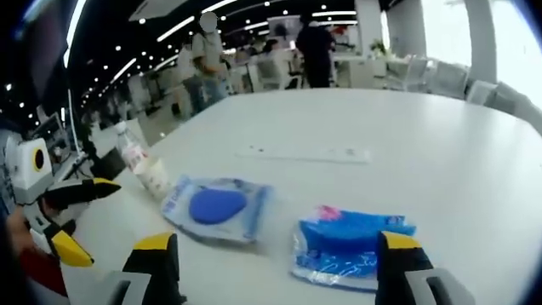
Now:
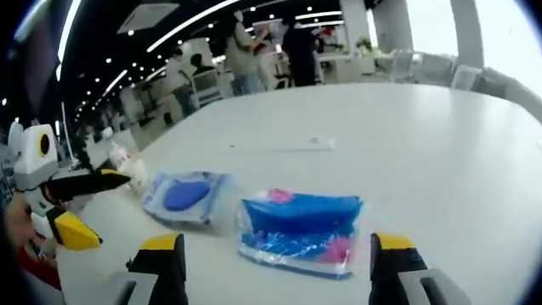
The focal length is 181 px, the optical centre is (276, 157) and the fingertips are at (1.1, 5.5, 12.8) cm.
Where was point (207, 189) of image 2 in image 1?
[244, 202]
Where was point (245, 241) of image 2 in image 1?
[299, 263]
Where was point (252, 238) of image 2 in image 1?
[305, 259]
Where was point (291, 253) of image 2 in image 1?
[345, 273]
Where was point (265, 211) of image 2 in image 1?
[320, 232]
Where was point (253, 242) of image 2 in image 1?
[307, 263]
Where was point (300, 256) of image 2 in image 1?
[354, 274]
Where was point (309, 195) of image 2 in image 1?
[356, 213]
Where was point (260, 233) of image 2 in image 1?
[313, 253]
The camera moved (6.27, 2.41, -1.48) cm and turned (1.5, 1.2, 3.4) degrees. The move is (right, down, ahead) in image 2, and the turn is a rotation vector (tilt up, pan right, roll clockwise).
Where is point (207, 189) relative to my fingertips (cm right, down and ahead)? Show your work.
Same point in image 1: (244, 202)
Lens distortion: too large to triangulate
Depth ≈ 27.9 cm
Right of the camera ≈ -11.3 cm
Down from the camera ≈ 5.3 cm
From the fingertips = (right, down, depth) - fingertips = (-11.3, 5.3, 27.9) - (1.1, 5.5, 12.8) = (-12.4, -0.2, 15.1) cm
Would closing now pinch that exact spot? no
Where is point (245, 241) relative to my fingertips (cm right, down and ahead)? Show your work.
Same point in image 1: (299, 263)
Lens distortion: too large to triangulate
Depth ≈ 18.6 cm
Right of the camera ≈ -3.5 cm
Down from the camera ≈ 9.5 cm
From the fingertips = (right, down, depth) - fingertips = (-3.5, 9.5, 18.6) - (1.1, 5.5, 12.8) = (-4.6, 4.0, 5.8) cm
Would closing now pinch that exact spot? no
